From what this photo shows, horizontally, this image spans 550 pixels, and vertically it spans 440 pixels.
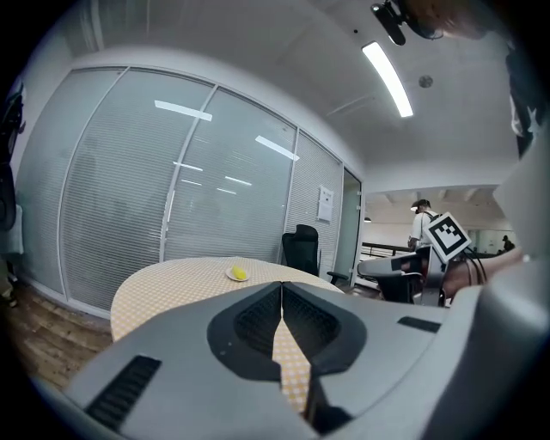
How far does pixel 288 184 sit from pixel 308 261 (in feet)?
2.867

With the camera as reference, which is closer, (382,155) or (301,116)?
(301,116)

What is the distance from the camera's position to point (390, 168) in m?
2.137

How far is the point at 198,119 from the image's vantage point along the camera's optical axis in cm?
86.0

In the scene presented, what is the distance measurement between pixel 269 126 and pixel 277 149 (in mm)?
276

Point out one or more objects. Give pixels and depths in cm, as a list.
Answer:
- cob [239,273]: 60.9 cm

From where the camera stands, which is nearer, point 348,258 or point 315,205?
point 315,205

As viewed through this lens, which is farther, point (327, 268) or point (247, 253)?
point (327, 268)

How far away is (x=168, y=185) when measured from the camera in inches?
31.03

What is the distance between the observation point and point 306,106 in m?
1.559

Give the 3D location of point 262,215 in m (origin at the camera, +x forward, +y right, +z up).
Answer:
(1.240, -0.134, 0.043)

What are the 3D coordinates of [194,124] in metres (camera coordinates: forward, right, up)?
(0.849, -0.696, 0.815)

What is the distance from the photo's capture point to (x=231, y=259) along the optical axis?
3.087ft

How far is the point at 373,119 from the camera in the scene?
189.3 cm

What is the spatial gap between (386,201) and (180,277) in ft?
13.723

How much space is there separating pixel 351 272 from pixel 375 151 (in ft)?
9.281

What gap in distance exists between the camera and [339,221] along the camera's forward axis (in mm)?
1966

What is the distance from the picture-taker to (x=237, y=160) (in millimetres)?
1088
